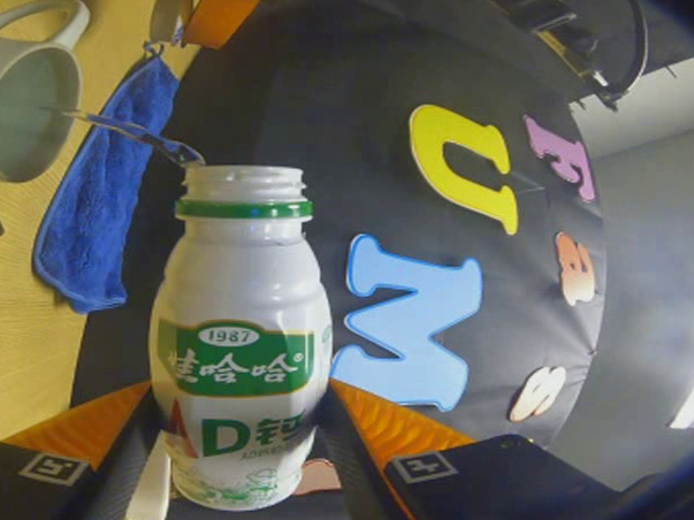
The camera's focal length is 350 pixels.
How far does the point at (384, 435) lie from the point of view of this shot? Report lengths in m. The depth is 0.101 m.
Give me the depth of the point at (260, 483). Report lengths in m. Around 0.111 m.
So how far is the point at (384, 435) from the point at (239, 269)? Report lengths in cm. ~7.8 cm
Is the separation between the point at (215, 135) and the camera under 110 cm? yes
